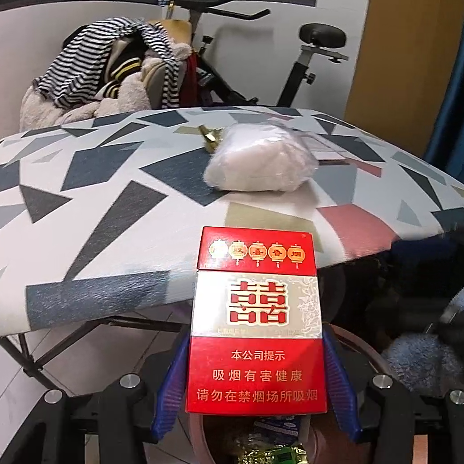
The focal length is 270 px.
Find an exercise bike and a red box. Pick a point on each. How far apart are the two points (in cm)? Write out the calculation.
Exercise bike: at (322, 38), depth ≈ 78.6 cm
Red box: at (257, 342), depth ≈ 10.6 cm
Gap across the image ≈ 91.9 cm
Depth gap = 78.6 - 10.6 = 68.0 cm
Straight-line distance = √(gap across the image² + depth gap²) = √(91.9² + 68.0²) = 114.3 cm
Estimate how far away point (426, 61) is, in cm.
52.5
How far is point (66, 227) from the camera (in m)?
0.211
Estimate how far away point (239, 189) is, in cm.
27.1
